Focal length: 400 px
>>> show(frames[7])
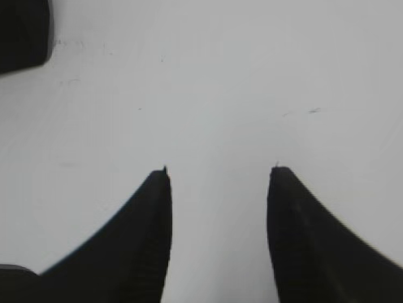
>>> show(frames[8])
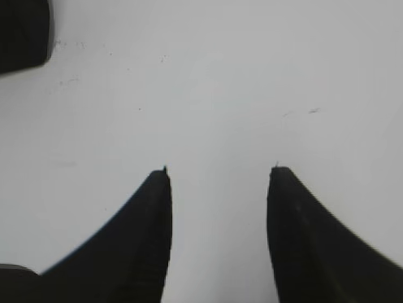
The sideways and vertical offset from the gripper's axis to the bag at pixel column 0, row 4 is 17.7 cm left and 2.2 cm up.
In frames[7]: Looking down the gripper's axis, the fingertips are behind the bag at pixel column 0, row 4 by 24.5 cm.
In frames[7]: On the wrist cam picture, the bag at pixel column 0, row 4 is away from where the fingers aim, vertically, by 2.2 cm up.
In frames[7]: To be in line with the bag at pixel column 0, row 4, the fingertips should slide 17.7 cm left.
